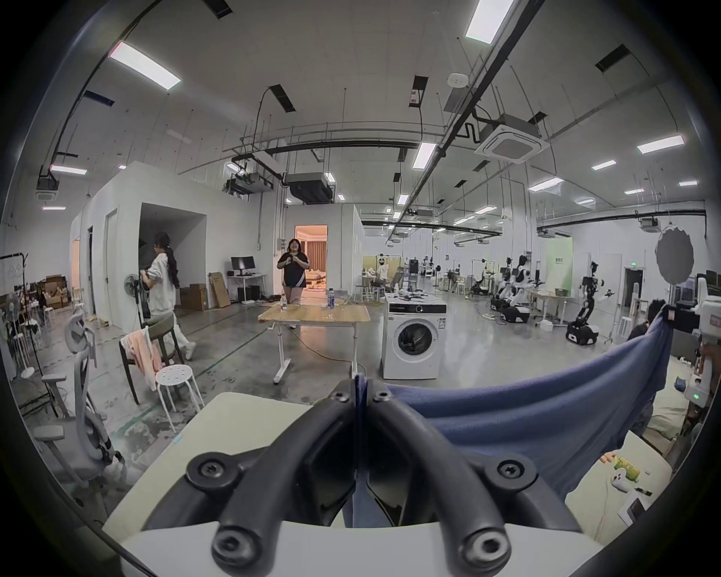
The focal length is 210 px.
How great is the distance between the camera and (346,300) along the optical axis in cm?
617.3

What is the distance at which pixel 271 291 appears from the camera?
620.0 cm

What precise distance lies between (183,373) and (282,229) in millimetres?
6122

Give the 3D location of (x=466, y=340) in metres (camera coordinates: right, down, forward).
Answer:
(1.745, 0.855, 3.184)

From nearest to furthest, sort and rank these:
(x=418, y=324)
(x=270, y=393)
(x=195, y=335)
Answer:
(x=270, y=393), (x=418, y=324), (x=195, y=335)

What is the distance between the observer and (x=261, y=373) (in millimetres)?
2024

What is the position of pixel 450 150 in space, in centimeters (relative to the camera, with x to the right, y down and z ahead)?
(298.2, -465.2, 575.4)

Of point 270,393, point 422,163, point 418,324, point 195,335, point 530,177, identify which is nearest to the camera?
point 270,393

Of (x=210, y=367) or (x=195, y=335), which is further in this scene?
(x=195, y=335)

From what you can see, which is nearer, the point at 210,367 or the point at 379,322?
the point at 210,367

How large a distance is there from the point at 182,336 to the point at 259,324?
5.713 feet

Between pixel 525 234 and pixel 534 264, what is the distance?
1067 millimetres

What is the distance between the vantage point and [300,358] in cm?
248.3

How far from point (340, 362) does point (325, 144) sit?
4140 millimetres

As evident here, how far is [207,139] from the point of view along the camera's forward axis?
445.7 centimetres

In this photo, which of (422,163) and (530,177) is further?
(530,177)

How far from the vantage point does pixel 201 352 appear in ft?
7.362

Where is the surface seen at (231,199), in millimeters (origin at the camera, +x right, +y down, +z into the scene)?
(-3594, -2505, 4889)

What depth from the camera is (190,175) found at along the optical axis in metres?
5.427

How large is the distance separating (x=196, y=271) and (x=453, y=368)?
569.1 centimetres

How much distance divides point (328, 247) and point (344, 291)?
151.1 centimetres

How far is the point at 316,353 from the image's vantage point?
8.733 ft

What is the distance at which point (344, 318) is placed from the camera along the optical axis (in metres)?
1.818
